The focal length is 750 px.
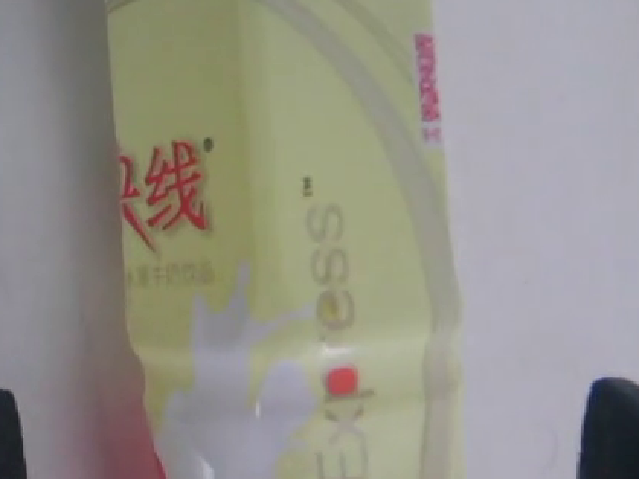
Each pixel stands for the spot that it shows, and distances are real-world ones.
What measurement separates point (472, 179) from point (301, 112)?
0.345ft

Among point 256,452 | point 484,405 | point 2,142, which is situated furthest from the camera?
point 484,405

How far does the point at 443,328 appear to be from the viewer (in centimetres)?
12.6

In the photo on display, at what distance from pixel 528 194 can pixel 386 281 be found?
0.376 ft

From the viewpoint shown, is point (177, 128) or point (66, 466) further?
point (66, 466)

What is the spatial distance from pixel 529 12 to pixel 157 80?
143mm

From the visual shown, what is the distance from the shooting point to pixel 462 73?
21.5 cm

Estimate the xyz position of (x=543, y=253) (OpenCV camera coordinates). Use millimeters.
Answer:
(65, 4, 223)

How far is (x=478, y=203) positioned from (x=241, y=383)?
0.383 ft

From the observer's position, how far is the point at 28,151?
0.526 feet

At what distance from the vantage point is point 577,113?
0.233m

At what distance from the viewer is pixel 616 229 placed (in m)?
0.236

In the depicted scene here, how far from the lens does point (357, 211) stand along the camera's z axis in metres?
0.121

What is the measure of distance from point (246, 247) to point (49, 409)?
0.229 feet

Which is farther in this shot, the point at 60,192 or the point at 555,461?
the point at 555,461

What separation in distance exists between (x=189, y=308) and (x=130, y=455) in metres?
0.061

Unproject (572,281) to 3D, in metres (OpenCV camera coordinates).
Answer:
(0.075, 0.012, 0.227)

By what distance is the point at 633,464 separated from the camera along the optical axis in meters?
0.106

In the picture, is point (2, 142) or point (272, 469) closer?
point (272, 469)

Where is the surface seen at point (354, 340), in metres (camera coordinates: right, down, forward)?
(0.005, 0.016, 0.119)

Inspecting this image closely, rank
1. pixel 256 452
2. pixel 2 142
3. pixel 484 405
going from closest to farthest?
pixel 256 452, pixel 2 142, pixel 484 405

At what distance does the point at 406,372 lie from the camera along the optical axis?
0.122 metres

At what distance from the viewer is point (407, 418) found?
123mm
